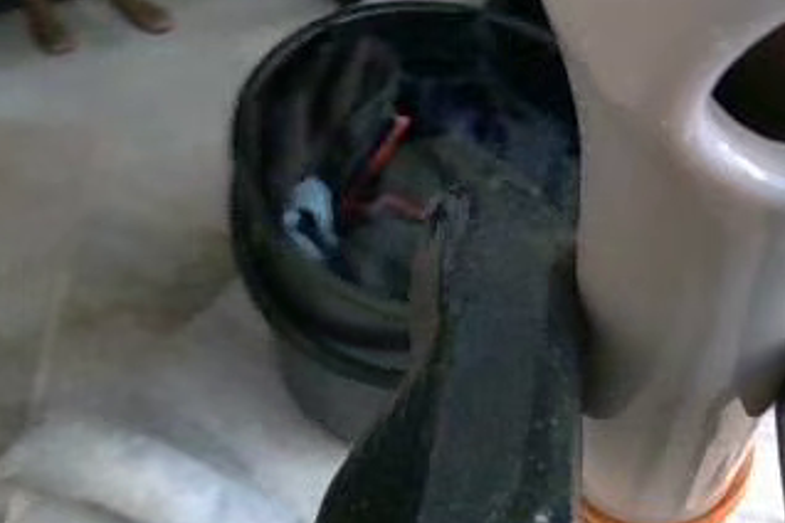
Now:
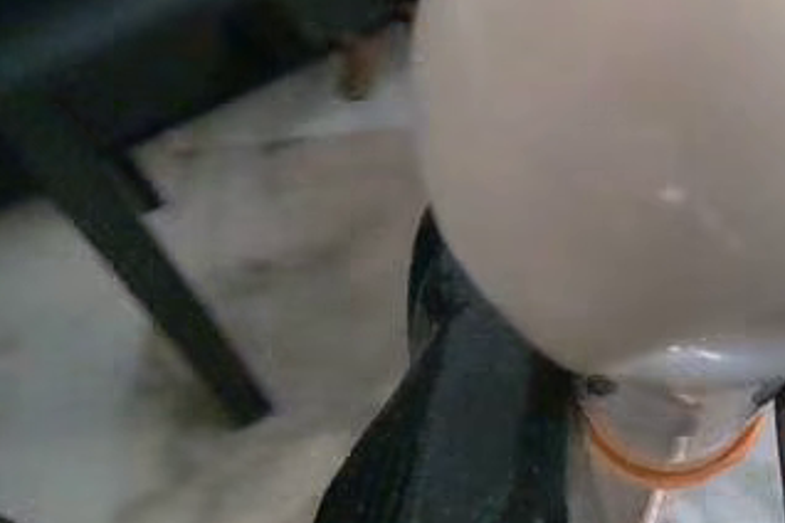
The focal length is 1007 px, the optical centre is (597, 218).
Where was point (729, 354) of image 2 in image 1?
moved
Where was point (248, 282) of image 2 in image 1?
out of view
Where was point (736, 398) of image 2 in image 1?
on the gripper
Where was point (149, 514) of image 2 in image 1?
out of view
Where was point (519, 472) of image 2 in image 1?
on the gripper
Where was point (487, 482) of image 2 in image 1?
on the gripper
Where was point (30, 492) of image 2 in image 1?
out of view
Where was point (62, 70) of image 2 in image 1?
out of view
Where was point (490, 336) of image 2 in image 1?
on the gripper
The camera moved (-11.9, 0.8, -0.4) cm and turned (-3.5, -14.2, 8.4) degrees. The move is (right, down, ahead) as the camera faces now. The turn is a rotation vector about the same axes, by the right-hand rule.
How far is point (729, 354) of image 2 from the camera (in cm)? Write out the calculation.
In image 1: it moved, so can't triangulate
Depth by eye ≈ 6.4 cm
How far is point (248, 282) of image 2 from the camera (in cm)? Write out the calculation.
In image 1: out of view, so can't triangulate
Depth by eye ≈ 87.1 cm
